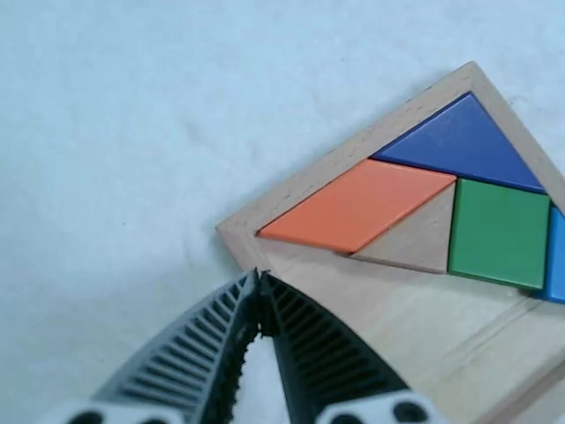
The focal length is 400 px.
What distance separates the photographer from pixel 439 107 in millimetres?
152

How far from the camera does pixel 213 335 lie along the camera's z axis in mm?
98

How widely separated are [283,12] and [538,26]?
0.110 m

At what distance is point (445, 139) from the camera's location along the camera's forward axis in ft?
0.487

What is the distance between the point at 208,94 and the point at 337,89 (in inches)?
2.02

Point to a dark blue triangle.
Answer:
(463, 142)

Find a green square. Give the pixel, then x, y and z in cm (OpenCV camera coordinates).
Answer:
[499,231], at (7.7, 0.7, 14.3)

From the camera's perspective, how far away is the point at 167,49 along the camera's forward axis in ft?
0.519

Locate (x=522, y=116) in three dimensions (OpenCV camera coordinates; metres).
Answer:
(0.098, -0.039, 0.163)

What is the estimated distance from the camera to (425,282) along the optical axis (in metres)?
0.147

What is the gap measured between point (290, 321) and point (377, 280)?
0.178 feet

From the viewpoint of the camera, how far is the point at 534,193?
5.76 inches

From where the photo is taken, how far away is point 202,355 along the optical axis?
0.092 metres

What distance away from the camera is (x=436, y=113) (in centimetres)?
15.1

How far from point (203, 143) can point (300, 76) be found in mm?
47

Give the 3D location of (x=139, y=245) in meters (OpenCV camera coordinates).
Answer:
(-0.052, 0.012, 0.145)
